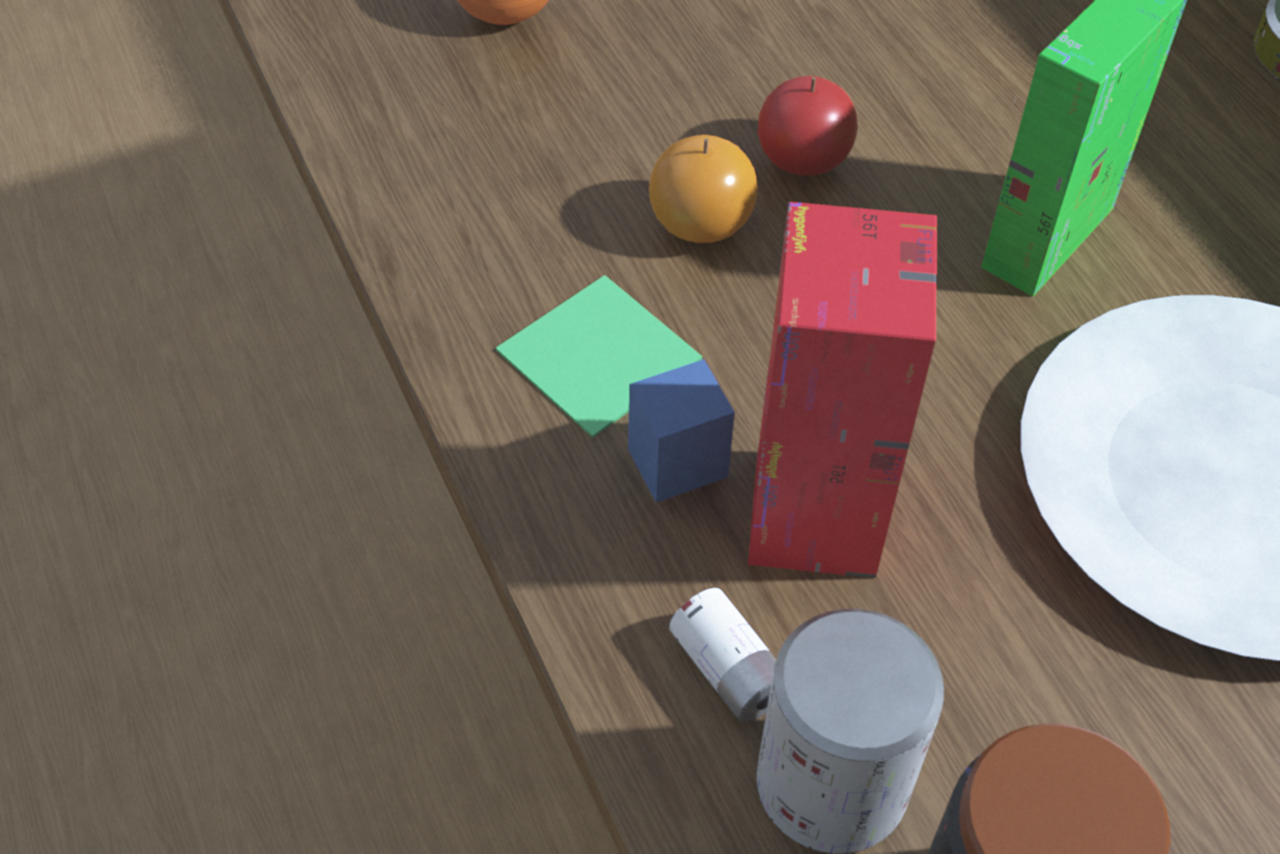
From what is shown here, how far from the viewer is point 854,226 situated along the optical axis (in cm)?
73.8

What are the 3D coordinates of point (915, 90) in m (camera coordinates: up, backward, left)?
(0.227, -1.088, -0.186)

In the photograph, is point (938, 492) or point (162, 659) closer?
point (938, 492)

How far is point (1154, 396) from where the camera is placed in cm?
92.9

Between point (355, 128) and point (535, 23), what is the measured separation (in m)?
0.157

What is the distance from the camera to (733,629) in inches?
31.52

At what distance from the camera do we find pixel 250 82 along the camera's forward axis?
77.58 inches

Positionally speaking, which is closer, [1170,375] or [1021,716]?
[1021,716]

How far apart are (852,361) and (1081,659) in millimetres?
230

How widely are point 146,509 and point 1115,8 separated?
1.081m

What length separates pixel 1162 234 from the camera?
1.011 meters

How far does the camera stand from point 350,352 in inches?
67.66

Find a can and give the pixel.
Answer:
[847, 729]

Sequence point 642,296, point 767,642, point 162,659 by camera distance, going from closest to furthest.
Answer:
point 767,642, point 642,296, point 162,659

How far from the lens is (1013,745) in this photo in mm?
653

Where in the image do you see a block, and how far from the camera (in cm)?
(680, 430), 84.0 cm

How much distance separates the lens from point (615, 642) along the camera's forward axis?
83.2cm

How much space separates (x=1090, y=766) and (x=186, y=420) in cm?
121.2

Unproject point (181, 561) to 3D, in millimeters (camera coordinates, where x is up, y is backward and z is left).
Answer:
(-130, -1560, 444)
